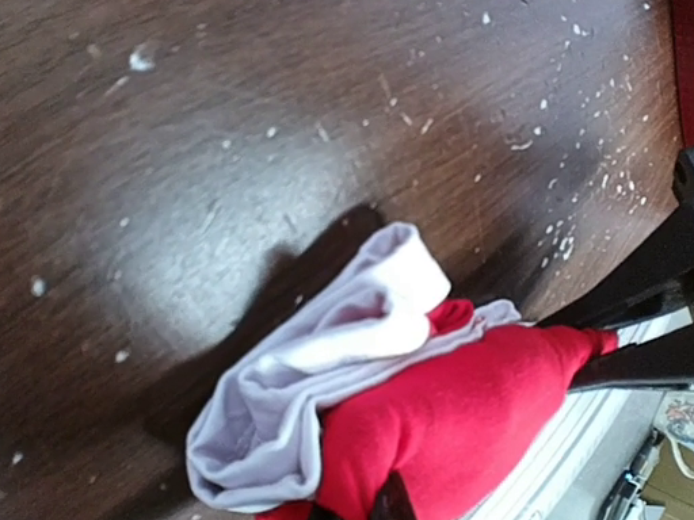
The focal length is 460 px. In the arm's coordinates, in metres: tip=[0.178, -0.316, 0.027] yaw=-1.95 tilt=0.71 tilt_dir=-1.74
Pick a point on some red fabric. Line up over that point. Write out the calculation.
Red fabric: at (452, 424)
Going straight down, the gripper lands at: (309, 441)
Error right in the picture ≈ 0.016 m
Error up in the picture ≈ 0.017 m
Picture right, in the arm's axes = (cos(yaw), sin(yaw)) = (cos(-1.95), sin(-1.95)) = (-0.370, -0.929)
Picture up, in the arm's axes = (-sin(yaw), cos(yaw)) = (0.929, -0.370)
Move = error right · picture right + error up · picture up = 0.016 · (-0.370, -0.929) + 0.017 · (0.929, -0.370) = (0.010, -0.021) m
Target = tip + move = (0.178, -0.316) + (0.010, -0.021) = (0.188, -0.337) m
Distance to move = √(0.010² + (-0.021)²) = 0.023 m
Already lined up (within 0.02 m)? 0.023 ≥ 0.02, so no
